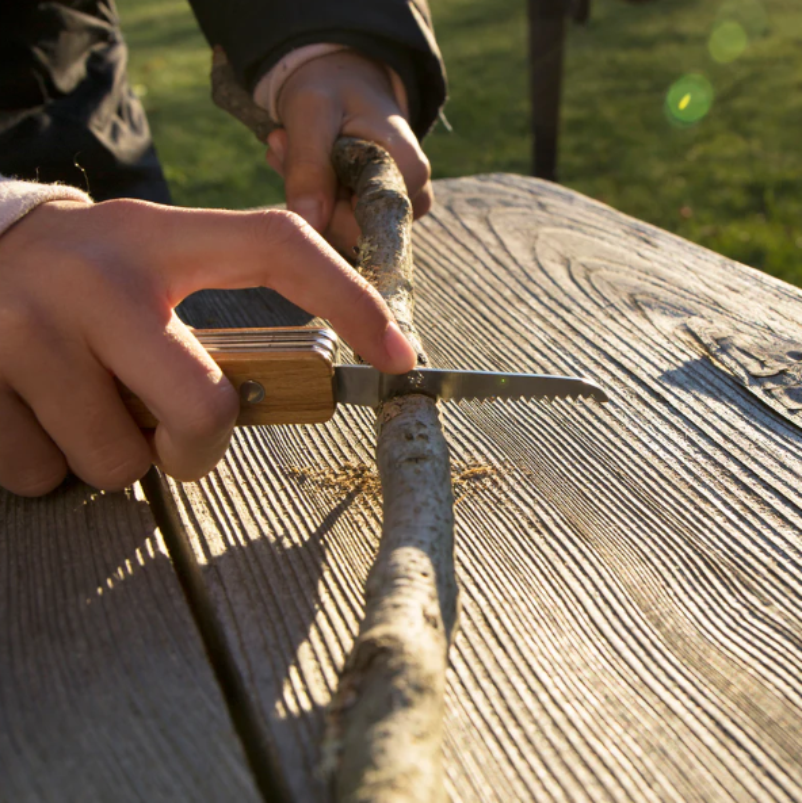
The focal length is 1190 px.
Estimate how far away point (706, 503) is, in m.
0.338
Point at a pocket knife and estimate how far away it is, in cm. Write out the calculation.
Pixel: (324, 385)
Edges: (121, 389), (604, 393)
Apparent size = √((604 − 121)² + (393 − 389)²) = 483 px
Actual size ≈ 13.3 cm
Depth = focal length × actual size / apparent size = 1190 × 13.3 / 483 = 32.8 cm
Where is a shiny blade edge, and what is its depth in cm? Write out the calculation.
Pixel: (457, 385)
Edges: (338, 382), (606, 393)
Apparent size = √((606 − 338)² + (393 − 382)²) = 268 px
Actual size ≈ 7.8 cm
Depth = focal length × actual size / apparent size = 1190 × 7.8 / 268 = 34.6 cm
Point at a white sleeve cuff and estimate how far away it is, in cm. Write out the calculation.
Pixel: (300, 60)
Edges: (260, 79), (400, 77)
Apparent size = √((400 − 260)² + (79 − 77)²) = 140 px
Actual size ≈ 5.8 cm
Depth = focal length × actual size / apparent size = 1190 × 5.8 / 140 = 49.3 cm
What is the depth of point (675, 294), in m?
0.439
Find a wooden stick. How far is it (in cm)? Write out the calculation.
Pixel: (413, 526)
Edges: (359, 141), (408, 802)
Apparent size = √((408 − 359)² + (802 − 141)²) = 663 px
Actual size ≈ 15.5 cm
Depth = focal length × actual size / apparent size = 1190 × 15.5 / 663 = 27.8 cm
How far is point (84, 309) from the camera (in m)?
0.312
